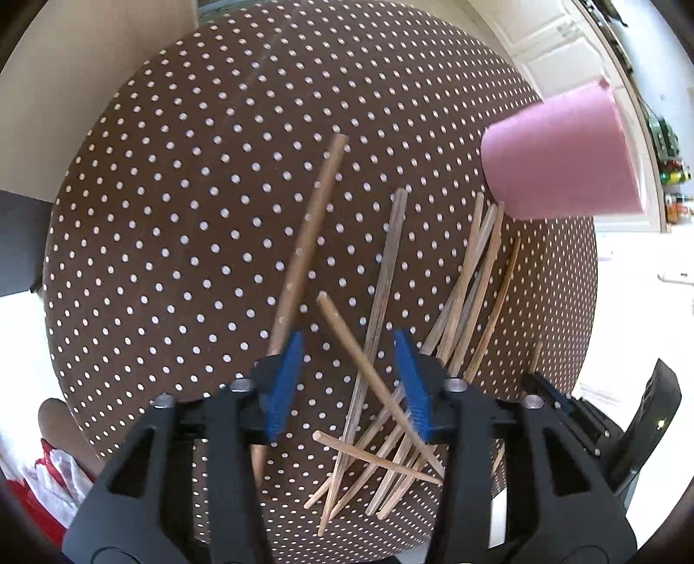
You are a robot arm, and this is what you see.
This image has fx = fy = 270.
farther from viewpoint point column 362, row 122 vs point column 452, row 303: Point column 452, row 303
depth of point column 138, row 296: 8.9 cm
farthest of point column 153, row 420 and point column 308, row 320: Point column 308, row 320
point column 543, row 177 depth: 11.4 cm
